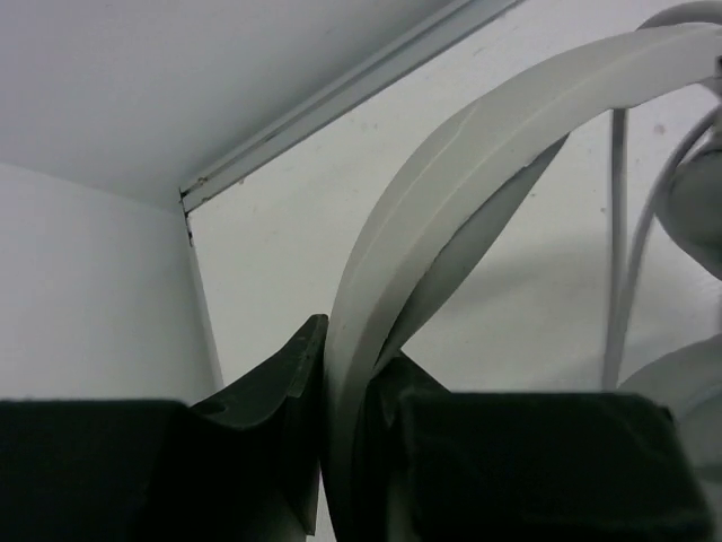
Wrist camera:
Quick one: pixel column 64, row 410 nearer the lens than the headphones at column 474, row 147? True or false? True
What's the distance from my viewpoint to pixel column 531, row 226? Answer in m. 0.356 m
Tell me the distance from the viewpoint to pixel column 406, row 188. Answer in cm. 10.1 cm
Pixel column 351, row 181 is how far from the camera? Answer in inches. 17.4 in
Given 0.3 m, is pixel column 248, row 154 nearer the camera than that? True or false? False
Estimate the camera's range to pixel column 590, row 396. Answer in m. 0.034 m
